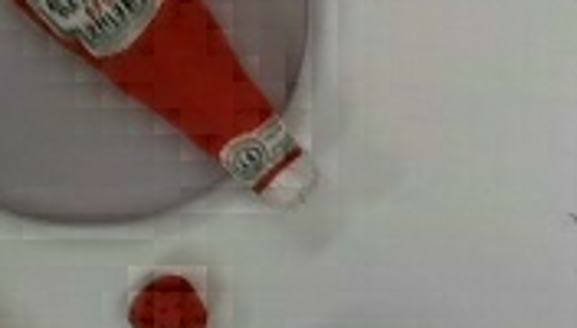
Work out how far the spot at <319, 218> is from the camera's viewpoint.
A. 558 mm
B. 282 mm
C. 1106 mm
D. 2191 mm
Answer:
A.
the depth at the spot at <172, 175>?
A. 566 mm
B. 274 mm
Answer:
A.
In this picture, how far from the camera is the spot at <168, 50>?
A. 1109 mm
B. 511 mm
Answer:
B.
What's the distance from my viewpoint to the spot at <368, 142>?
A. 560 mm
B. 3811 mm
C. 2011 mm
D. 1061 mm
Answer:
A.
